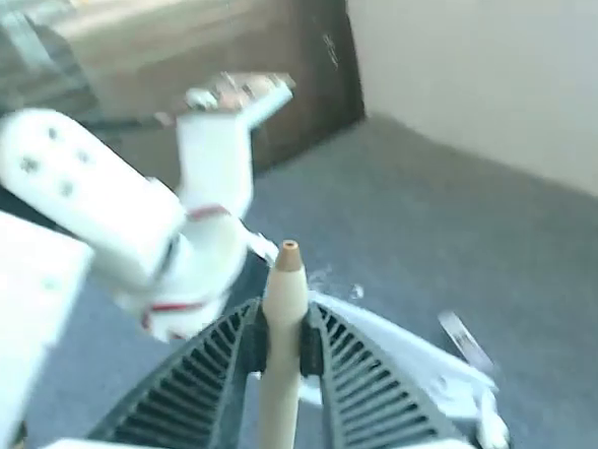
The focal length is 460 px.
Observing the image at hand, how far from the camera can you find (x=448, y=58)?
594 mm

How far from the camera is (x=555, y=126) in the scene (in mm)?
516

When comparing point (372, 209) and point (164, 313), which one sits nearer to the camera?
point (164, 313)

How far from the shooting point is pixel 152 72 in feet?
2.06

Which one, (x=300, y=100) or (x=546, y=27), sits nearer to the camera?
(x=546, y=27)

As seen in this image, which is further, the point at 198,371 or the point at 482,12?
the point at 482,12

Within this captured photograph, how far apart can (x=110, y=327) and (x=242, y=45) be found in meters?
0.42

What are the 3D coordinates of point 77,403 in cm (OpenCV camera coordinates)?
(-21.0, 17.0, 44.1)

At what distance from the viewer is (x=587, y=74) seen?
45.7 centimetres

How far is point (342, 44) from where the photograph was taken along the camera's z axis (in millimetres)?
742

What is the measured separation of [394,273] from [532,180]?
0.775ft

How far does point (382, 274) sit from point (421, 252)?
54mm

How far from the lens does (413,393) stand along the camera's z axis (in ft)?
0.30

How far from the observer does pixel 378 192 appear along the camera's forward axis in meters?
0.63

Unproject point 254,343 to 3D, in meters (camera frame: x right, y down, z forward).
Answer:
(-0.011, 0.031, 0.118)

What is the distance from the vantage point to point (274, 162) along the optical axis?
0.78 meters

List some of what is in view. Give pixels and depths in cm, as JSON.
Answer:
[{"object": "pen", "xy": [282, 286], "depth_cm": 12.0}]

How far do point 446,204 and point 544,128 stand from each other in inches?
5.53
